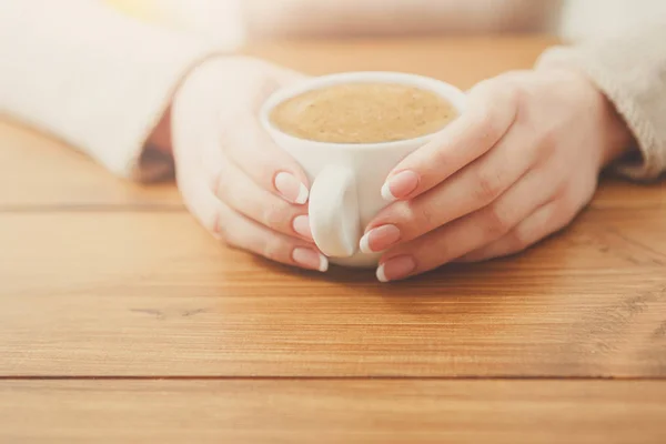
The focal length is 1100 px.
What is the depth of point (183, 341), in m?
0.443
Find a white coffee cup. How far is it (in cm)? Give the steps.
Location: (349, 168)
Endpoints: (322, 252), (380, 72)
Span in pixels = √((380 − 322)² + (252 − 72)²) = 189 px
Real span ≈ 7.6 cm
Depth = focal length × real span / span in pixels = 1100 × 7.6 / 189 = 44.2 cm
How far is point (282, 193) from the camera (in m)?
0.470
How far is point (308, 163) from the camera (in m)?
0.460
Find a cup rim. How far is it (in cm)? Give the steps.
Location: (360, 78)
Endpoints: (260, 111), (464, 93)
Span in pixels = √((464 − 260)² + (111 − 93)²) = 205 px
Real span ≈ 9.4 cm
Depth = focal length × real span / span in pixels = 1100 × 9.4 / 205 = 50.4 cm
